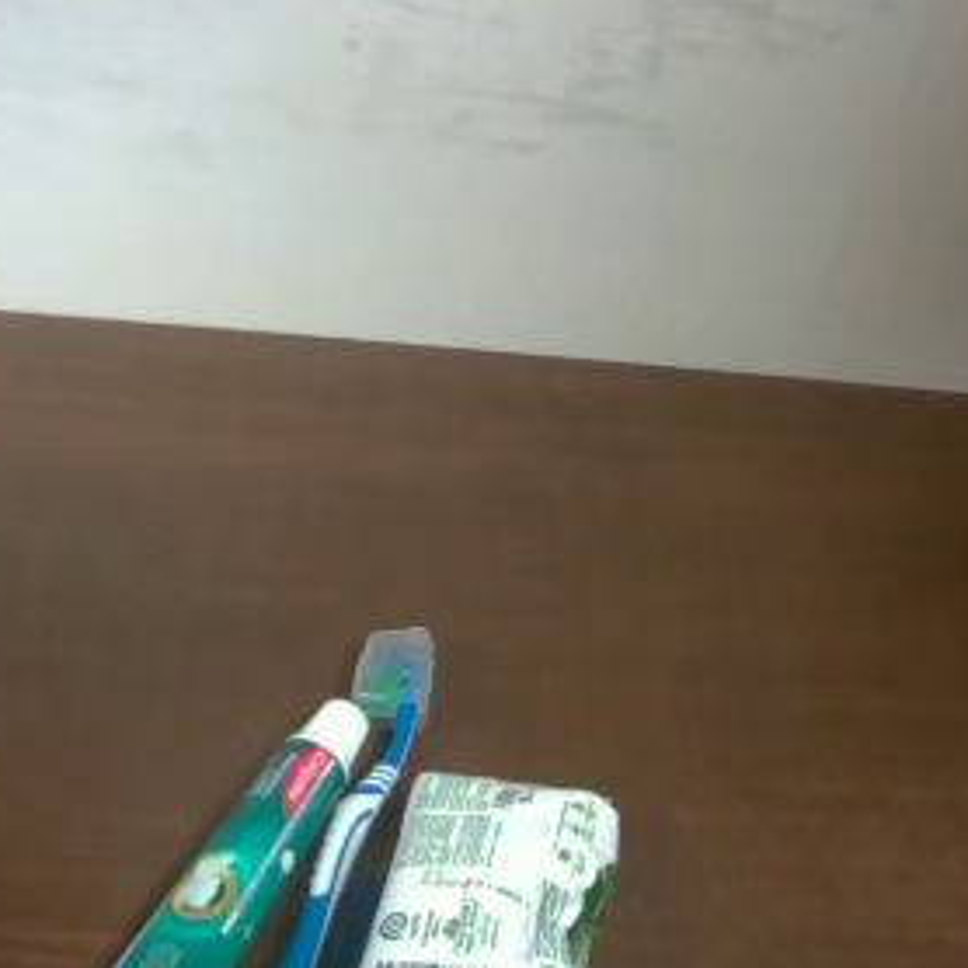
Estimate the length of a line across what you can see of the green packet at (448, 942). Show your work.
Actual size ≈ 4.9 cm
Endpoints: (370, 936), (585, 954)
Apparent size = sqrt((585 - 370)^2 + (954 - 936)^2) = 216 px
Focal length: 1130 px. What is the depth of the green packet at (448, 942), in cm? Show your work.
Depth = focal length * actual size / apparent size = 1130 * 4.9 / 216 = 25.6 cm
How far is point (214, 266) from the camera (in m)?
0.604
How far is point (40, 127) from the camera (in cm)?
56.4
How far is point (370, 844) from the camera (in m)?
0.306
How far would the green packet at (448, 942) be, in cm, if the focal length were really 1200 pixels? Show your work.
Depth = focal length * actual size / apparent size = 1200 * 4.9 / 216 = 27.2 cm
